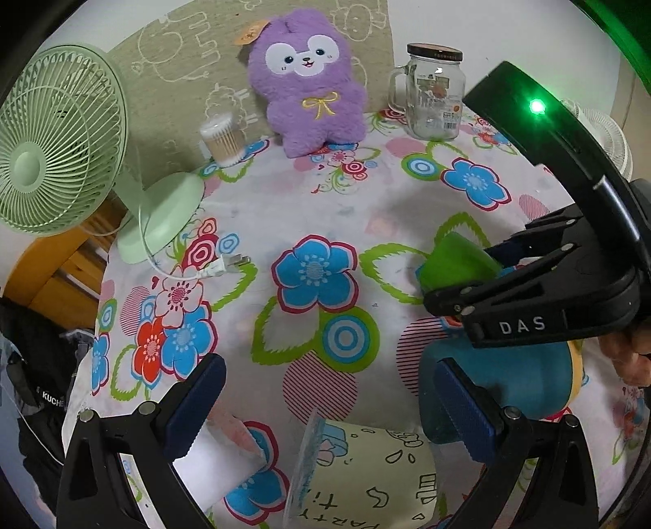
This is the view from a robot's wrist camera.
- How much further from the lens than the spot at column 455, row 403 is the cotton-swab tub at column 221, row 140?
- Approximately 21.0 centimetres.
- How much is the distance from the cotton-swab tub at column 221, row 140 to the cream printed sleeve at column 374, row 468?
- Approximately 39.5 centimetres.
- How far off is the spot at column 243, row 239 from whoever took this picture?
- Approximately 25.0 centimetres.
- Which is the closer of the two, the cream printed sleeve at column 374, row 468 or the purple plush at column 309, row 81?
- The cream printed sleeve.
